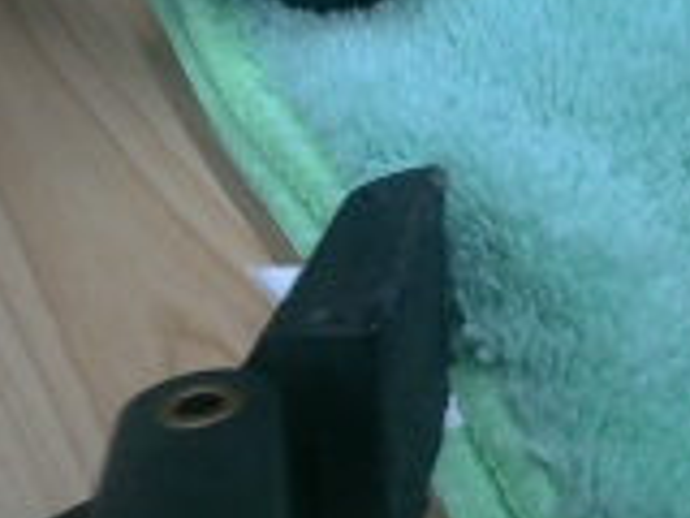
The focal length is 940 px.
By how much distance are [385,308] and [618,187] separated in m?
0.035

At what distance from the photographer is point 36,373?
13.7 cm

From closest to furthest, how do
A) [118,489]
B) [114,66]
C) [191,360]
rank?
[118,489]
[191,360]
[114,66]

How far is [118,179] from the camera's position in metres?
0.150

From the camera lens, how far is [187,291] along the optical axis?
13.6 cm

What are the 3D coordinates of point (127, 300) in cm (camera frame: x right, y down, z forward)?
(-2.9, 0.5, 13.8)

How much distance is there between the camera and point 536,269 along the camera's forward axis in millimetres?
90

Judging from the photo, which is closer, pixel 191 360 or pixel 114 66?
pixel 191 360

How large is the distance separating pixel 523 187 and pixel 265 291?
0.049 meters

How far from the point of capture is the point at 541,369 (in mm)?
87

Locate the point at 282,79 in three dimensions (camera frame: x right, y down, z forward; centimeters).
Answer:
(-0.7, -2.2, 12.0)

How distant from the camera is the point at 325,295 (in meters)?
0.073

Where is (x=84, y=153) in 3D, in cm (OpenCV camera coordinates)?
(-3.9, -1.7, 15.4)

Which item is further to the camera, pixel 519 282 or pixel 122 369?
pixel 122 369

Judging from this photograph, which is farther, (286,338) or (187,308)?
(187,308)

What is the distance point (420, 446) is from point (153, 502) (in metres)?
0.025

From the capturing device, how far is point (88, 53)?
16.5cm

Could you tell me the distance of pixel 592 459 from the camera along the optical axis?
82mm

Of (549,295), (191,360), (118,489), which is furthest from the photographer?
(191,360)

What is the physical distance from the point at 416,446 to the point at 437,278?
0.055ft

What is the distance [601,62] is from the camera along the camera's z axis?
0.102m
